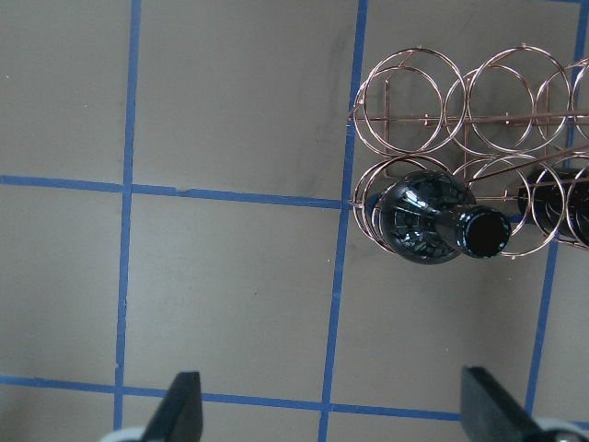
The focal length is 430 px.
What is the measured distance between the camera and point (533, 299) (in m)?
0.485

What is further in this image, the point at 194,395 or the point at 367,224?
the point at 367,224

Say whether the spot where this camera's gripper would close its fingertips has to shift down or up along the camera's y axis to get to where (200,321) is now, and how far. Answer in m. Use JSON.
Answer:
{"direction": "down", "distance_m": 0.060}

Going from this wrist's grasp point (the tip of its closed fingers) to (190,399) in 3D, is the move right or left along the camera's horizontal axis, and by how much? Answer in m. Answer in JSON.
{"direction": "left", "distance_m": 0.044}

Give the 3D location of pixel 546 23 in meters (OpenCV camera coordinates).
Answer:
(0.265, -0.210, 0.455)

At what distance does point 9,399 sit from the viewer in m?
0.505

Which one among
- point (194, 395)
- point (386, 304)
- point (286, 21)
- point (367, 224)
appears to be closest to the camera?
point (194, 395)

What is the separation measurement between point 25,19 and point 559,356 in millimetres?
709

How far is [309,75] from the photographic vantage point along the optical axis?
0.462m

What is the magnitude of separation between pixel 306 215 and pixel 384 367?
0.658ft

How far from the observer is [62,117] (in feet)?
1.540

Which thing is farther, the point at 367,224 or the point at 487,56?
the point at 487,56

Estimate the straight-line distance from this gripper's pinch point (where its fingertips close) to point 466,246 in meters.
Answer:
0.109

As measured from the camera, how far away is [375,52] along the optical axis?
0.459 metres

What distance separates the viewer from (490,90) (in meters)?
0.463

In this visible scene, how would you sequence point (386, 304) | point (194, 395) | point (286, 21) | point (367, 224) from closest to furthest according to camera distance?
point (194, 395)
point (367, 224)
point (286, 21)
point (386, 304)

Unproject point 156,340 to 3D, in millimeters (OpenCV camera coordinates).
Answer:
(-166, 142, 495)

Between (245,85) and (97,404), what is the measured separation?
412mm

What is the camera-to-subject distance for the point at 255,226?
1.575 feet

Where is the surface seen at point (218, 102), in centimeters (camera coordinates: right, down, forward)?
(-8.9, -12.7, 46.6)

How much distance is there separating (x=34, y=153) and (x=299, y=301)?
0.341m

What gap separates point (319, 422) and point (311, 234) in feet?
0.738

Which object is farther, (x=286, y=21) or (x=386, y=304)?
(x=386, y=304)

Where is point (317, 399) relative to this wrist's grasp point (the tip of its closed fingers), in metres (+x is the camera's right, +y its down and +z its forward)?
(0.011, 0.153, 0.341)

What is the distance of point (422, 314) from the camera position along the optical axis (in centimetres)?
48.9

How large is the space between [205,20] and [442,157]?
0.975 feet

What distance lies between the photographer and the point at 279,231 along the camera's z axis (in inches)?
18.92
